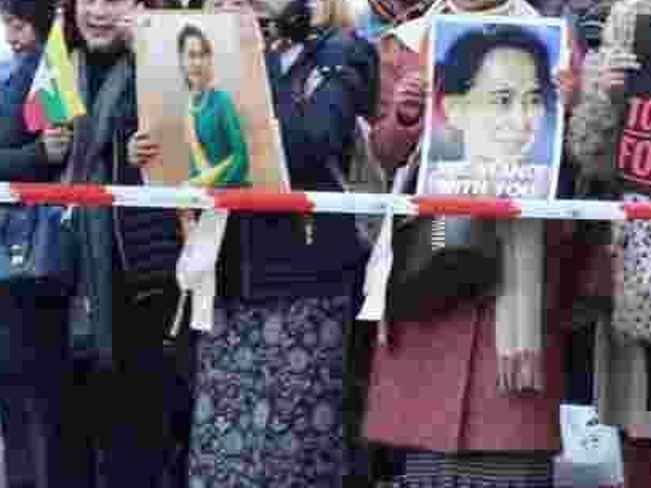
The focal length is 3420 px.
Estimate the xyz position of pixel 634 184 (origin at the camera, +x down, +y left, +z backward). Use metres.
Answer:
(-0.16, -0.84, -9.26)

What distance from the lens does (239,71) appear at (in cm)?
942

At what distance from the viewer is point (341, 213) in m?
9.54

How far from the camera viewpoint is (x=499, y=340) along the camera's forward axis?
9388 millimetres

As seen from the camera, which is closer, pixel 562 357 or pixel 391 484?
pixel 562 357

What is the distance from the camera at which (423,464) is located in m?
9.54

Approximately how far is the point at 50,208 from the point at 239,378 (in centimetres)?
74

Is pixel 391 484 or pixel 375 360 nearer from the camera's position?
pixel 375 360

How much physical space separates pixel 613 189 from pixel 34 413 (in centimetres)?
186

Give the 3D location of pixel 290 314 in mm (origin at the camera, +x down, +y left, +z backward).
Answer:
(197, 99, -9592)

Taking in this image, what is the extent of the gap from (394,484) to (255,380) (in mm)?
2029

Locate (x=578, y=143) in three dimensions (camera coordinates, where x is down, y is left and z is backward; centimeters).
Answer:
(-28, -69, -936)

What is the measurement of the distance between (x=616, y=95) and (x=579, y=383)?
5.08 ft

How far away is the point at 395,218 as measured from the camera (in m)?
9.50

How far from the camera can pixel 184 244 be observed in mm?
9629

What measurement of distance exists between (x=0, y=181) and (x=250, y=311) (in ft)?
2.82

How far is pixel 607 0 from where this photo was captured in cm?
1059

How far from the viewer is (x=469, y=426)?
9.41 meters

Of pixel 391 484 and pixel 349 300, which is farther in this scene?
pixel 391 484

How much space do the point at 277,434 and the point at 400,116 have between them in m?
0.96

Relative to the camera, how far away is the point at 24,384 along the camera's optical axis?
394 inches
